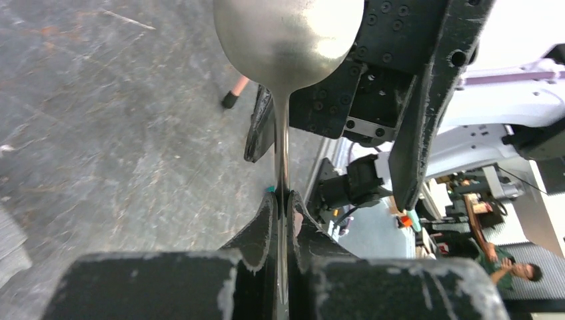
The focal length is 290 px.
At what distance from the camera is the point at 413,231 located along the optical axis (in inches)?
43.21

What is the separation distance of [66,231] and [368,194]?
439 millimetres

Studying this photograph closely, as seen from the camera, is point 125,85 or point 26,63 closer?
point 26,63

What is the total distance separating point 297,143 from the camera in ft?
2.011

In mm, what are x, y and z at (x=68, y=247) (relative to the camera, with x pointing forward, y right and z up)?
(247, -190, -75)

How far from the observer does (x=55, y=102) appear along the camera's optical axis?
10.78 inches

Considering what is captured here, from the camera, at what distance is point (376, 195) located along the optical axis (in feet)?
1.711

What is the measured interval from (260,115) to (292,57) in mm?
40

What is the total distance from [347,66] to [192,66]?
1.077 ft

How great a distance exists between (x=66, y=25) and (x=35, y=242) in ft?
0.739

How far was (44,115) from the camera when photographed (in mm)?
263

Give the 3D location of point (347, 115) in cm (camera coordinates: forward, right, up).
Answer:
(18.5, 3.9, 2.9)

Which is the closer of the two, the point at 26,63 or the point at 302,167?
the point at 26,63

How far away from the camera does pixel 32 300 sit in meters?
0.221

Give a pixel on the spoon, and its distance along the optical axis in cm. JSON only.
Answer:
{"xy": [288, 33], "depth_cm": 9.4}

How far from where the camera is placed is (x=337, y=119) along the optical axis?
186 mm

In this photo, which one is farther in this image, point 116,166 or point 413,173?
point 116,166

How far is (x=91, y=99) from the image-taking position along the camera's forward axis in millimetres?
301
